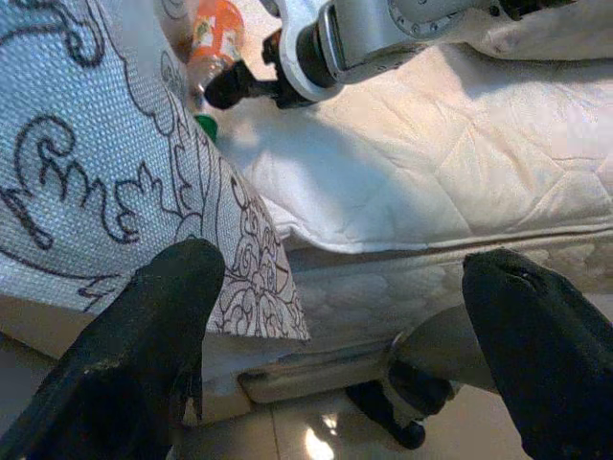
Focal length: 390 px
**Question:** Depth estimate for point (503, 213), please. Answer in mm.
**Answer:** Point (503, 213) sits about 414 millimetres away.

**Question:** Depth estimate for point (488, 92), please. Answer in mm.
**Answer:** Point (488, 92) sits about 432 millimetres away.

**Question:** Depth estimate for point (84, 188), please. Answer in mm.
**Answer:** Point (84, 188) sits about 90 millimetres away.

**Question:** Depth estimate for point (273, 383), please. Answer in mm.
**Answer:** Point (273, 383) sits about 599 millimetres away.

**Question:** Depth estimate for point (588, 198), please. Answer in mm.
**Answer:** Point (588, 198) sits about 427 millimetres away.

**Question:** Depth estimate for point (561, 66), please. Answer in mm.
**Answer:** Point (561, 66) sits about 461 millimetres away.

